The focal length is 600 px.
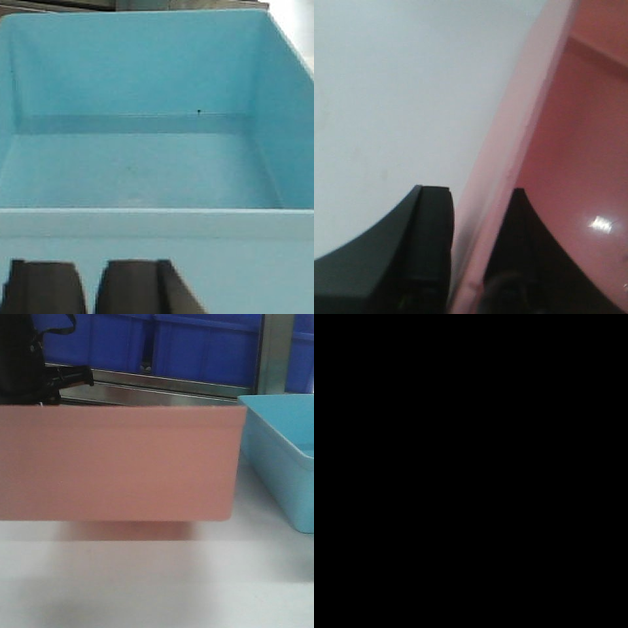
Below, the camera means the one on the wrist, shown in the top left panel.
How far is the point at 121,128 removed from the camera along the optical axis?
1.854ft

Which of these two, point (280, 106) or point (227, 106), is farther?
point (227, 106)

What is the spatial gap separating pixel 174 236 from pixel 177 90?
1.014 ft

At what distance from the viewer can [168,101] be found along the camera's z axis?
0.584m

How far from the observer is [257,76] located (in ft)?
1.822

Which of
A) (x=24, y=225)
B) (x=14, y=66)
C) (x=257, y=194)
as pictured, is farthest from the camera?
(x=14, y=66)

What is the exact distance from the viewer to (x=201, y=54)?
562mm

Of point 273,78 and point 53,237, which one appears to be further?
point 273,78

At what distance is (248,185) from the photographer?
1.598 ft

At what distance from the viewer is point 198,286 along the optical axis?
308mm

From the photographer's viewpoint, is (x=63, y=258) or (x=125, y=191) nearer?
(x=63, y=258)

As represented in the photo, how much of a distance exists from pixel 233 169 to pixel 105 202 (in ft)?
0.372

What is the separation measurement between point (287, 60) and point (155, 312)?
388 mm

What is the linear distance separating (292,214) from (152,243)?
6.5cm

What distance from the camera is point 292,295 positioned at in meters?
0.313

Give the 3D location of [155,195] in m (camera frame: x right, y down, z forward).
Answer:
(-0.001, 0.031, 0.474)

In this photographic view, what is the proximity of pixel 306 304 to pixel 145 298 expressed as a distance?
0.232 metres

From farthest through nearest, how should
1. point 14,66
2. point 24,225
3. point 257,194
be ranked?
1. point 14,66
2. point 257,194
3. point 24,225

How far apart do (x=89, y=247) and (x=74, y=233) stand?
11 mm

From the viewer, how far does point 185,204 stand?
0.465 m

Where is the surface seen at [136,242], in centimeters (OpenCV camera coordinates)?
(-1.0, 4.1, 28.9)

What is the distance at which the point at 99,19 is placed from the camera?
542 millimetres

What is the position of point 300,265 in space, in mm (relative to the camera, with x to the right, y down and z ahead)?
(69, 52, 301)
